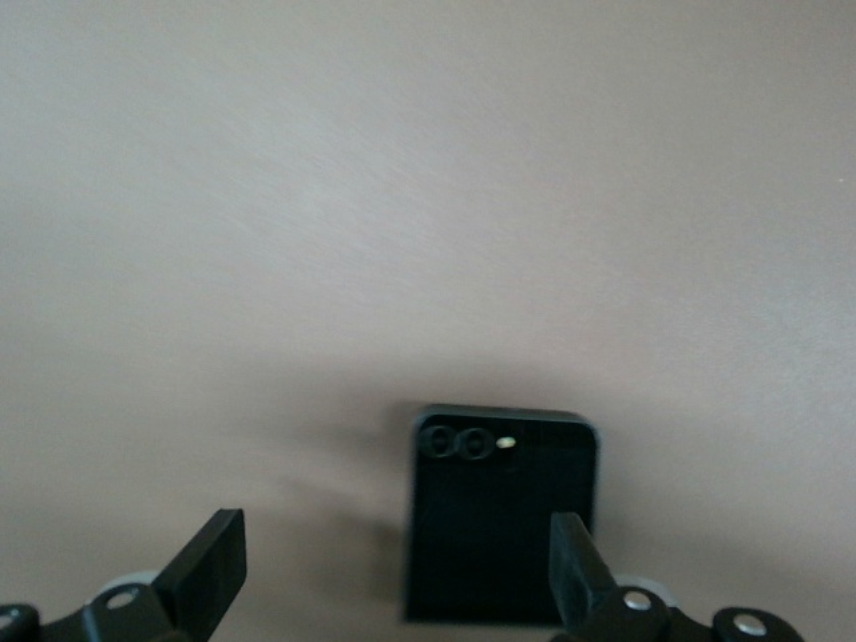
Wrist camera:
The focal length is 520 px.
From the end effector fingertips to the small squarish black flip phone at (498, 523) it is 1.4 inches.
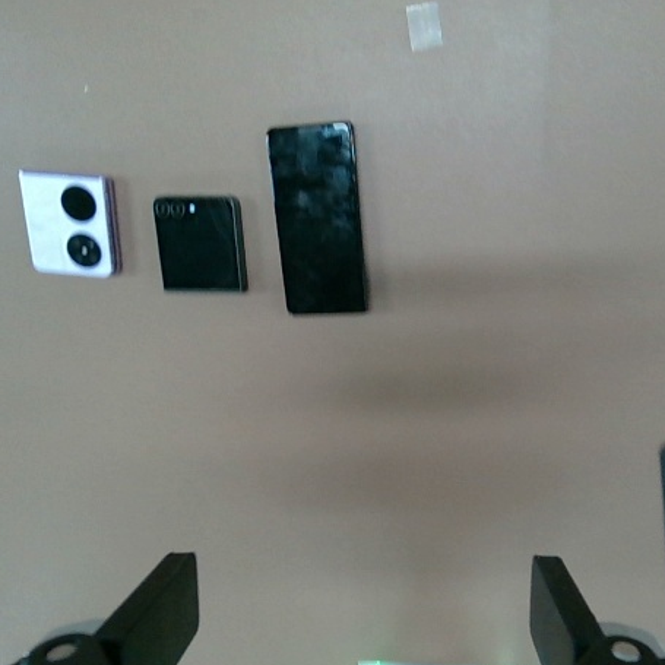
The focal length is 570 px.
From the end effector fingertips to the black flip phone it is 15.4 inches.
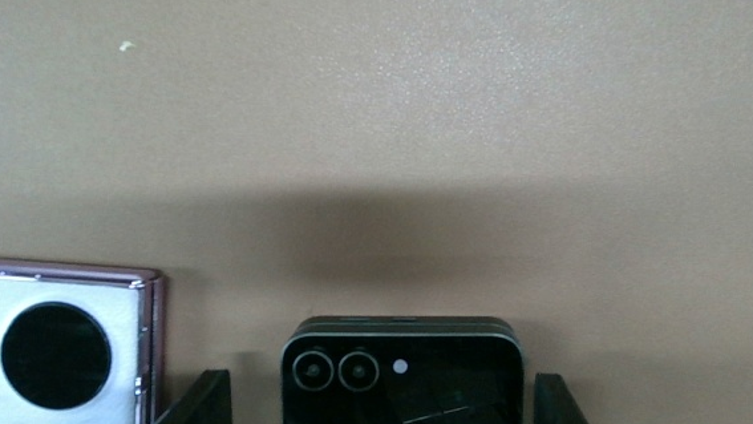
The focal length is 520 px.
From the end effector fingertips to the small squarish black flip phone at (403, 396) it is 0.6 inches.
